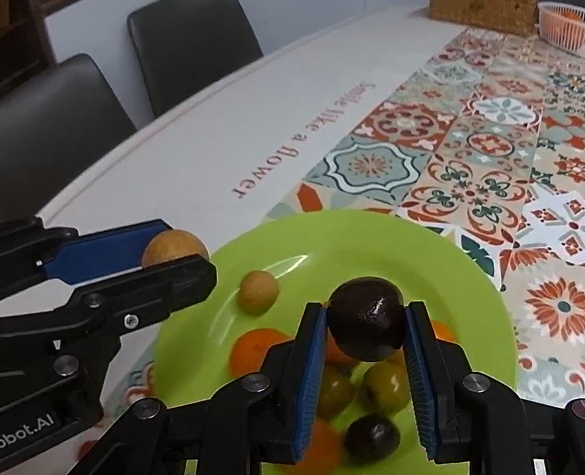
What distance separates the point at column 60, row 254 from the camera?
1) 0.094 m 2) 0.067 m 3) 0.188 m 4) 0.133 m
4
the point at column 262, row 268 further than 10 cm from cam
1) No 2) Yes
2
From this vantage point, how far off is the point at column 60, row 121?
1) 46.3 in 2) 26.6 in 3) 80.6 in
2
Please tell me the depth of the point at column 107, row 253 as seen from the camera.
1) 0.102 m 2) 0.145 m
2
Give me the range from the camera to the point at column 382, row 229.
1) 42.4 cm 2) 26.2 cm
2
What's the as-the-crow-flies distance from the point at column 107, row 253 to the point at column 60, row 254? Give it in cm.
2.2 cm.
